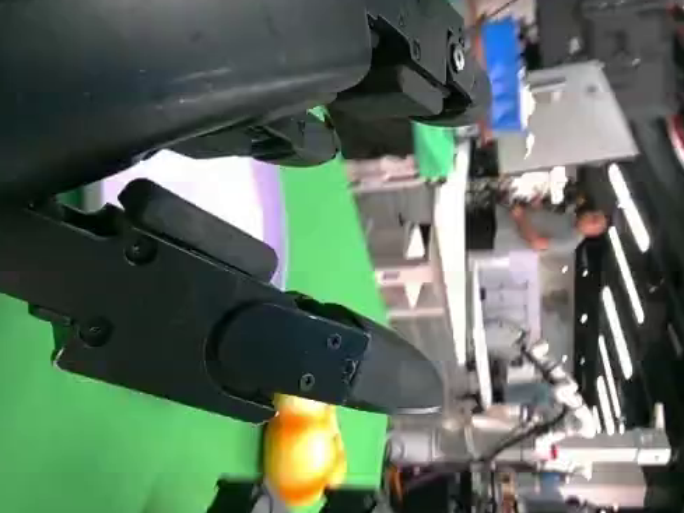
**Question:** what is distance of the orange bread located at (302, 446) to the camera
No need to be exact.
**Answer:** Around 41 cm

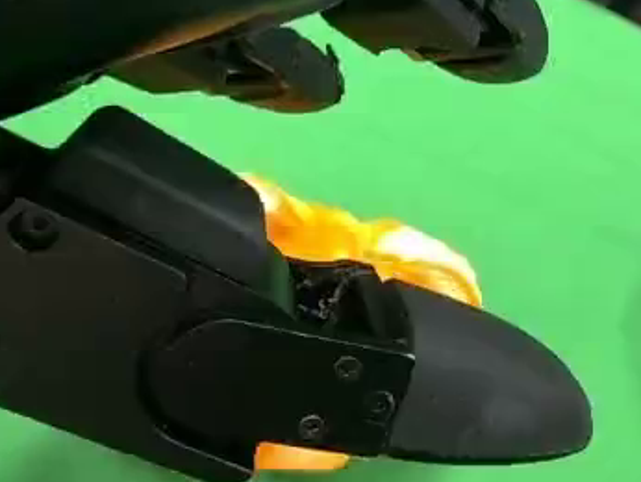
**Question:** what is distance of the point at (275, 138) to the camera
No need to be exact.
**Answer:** Around 31 cm

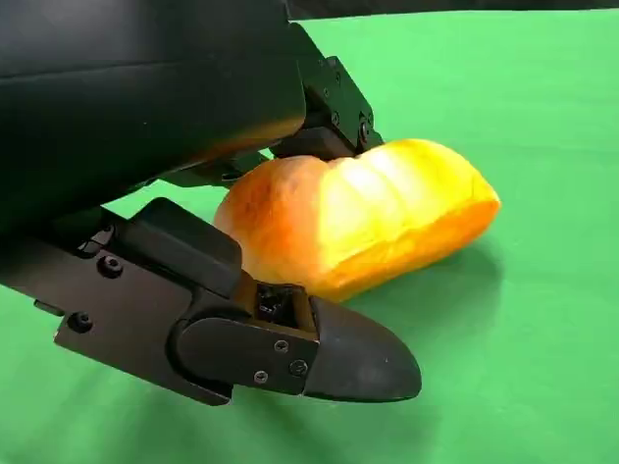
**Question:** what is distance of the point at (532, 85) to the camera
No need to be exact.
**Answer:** Around 27 cm

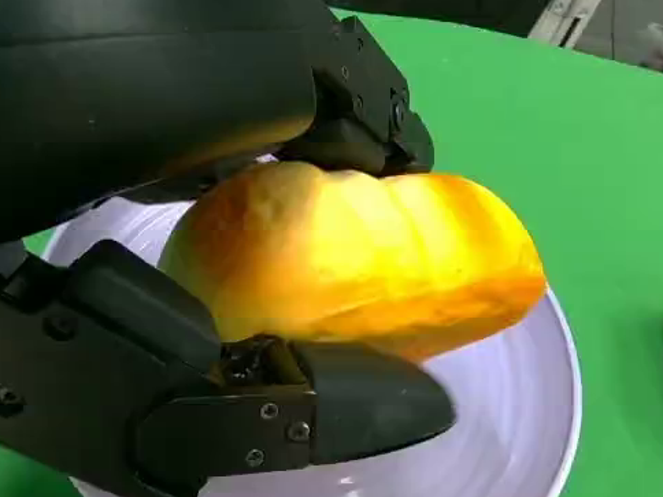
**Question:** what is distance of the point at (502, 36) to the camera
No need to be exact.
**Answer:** Around 48 cm

